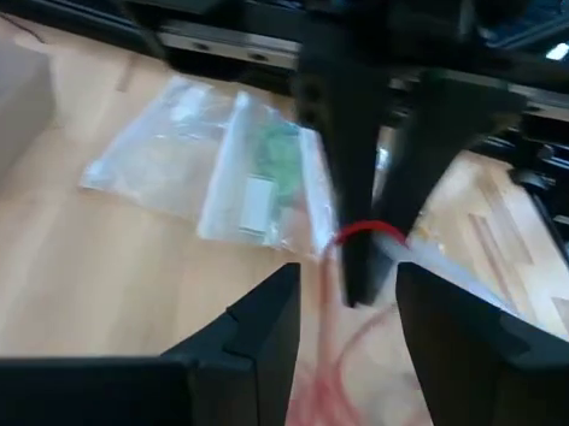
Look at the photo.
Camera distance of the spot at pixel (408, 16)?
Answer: 0.108 meters
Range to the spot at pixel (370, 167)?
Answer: 0.122 meters
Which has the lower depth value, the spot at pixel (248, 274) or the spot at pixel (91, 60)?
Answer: the spot at pixel (248, 274)
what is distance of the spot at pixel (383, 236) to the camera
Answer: 0.124 meters
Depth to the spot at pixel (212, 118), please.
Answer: 0.372 meters
